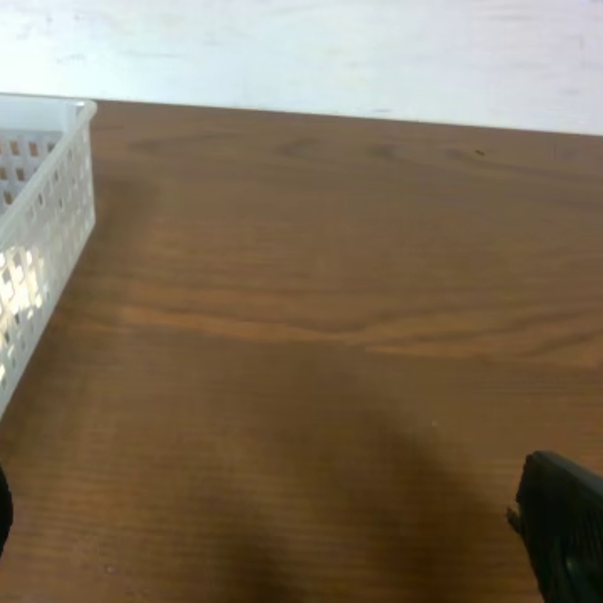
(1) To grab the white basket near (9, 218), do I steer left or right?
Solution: left
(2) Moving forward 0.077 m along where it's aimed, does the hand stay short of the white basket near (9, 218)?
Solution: yep
